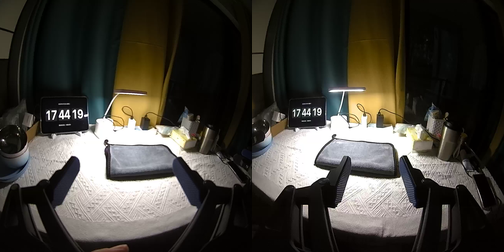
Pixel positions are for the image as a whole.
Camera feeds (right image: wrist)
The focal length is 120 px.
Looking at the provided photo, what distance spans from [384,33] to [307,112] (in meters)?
0.608

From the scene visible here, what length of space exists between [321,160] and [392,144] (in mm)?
333

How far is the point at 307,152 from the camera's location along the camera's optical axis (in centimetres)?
44.3

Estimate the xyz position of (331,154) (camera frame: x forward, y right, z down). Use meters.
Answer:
(0.442, -0.185, 0.112)

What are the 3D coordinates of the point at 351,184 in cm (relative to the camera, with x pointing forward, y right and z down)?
(33.6, -8.3, 18.4)

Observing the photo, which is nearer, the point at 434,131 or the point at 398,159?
the point at 398,159

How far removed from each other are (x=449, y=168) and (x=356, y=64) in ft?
2.147

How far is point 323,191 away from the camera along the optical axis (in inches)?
2.62

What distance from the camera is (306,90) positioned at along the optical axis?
636 mm

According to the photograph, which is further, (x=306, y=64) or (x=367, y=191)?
(x=306, y=64)

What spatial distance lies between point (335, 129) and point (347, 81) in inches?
11.19

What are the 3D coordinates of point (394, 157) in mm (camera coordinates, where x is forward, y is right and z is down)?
(448, 64, 122)

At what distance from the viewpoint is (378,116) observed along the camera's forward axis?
2.097ft

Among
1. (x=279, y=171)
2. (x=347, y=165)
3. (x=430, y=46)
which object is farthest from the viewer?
(x=430, y=46)

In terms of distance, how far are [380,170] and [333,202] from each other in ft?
1.083

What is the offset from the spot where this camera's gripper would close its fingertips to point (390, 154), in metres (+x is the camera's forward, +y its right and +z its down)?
(0.347, 0.054, 0.078)

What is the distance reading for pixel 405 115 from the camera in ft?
2.358

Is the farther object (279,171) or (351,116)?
(351,116)

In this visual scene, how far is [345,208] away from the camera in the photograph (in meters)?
0.257

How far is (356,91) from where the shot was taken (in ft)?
2.099

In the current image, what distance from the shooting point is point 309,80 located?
61.9cm

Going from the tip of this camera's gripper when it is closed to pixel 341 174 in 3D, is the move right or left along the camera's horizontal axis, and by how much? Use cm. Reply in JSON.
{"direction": "left", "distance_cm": 2.7}

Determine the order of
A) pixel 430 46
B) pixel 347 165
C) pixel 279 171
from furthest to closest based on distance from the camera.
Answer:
pixel 430 46 > pixel 279 171 > pixel 347 165

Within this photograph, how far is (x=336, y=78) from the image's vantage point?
2.013 feet

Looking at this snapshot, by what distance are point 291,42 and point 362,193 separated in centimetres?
89.0

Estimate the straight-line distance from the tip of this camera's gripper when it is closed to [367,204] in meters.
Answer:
0.232

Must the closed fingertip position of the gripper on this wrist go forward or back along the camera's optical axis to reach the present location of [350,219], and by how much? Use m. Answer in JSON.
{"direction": "forward", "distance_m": 0.098}
